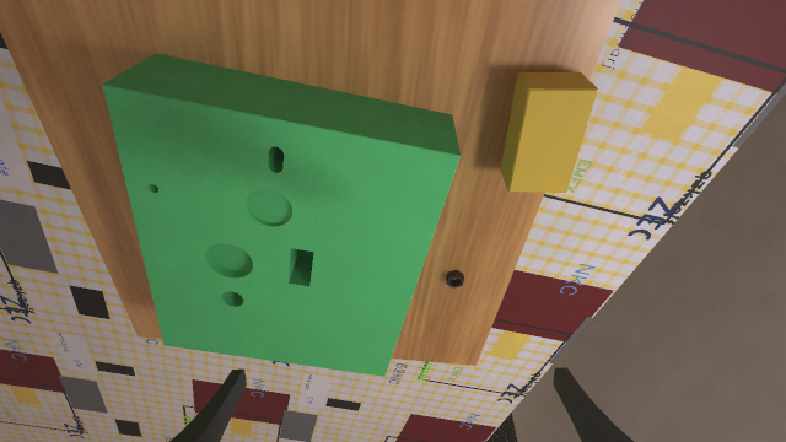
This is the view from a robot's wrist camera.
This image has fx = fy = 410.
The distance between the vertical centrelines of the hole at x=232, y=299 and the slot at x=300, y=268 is 60 mm.
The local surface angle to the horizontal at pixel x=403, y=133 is 90 degrees.
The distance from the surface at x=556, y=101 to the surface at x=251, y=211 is 179 mm.
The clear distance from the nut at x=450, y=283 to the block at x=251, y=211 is 34 mm.
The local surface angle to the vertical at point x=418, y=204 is 90 degrees.
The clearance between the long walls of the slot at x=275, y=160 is 8 mm.
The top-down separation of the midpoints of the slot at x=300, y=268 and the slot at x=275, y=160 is 78 mm.
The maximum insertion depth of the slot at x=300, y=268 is 27 mm.
